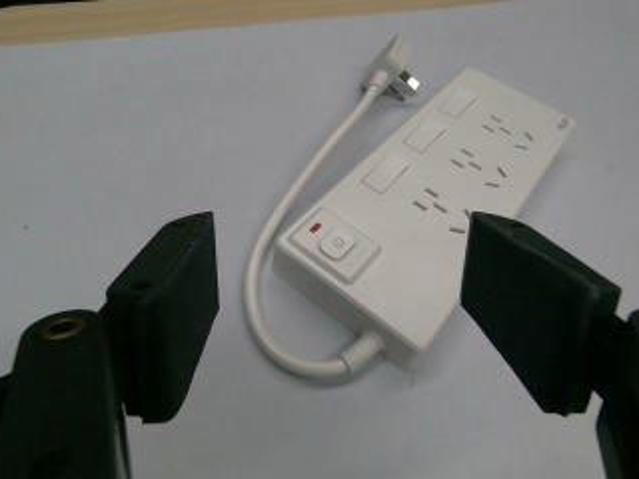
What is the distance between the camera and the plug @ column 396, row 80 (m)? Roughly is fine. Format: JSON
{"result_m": 0.31}
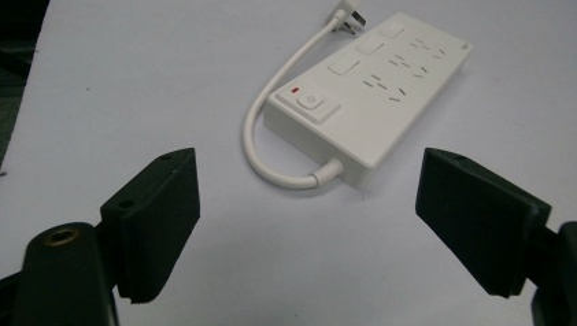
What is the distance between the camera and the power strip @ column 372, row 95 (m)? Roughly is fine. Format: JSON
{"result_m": 0.22}
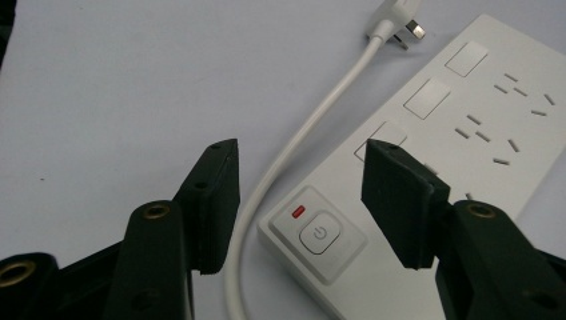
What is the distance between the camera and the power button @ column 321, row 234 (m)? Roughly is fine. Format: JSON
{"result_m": 0.13}
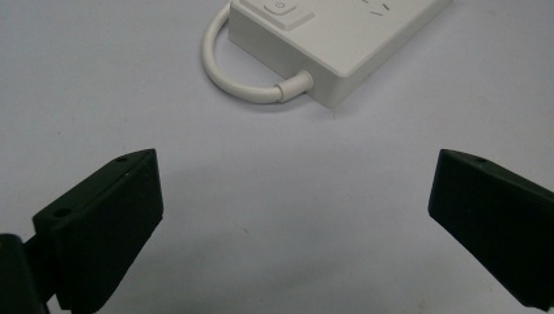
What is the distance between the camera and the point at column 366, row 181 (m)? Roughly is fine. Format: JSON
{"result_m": 0.14}
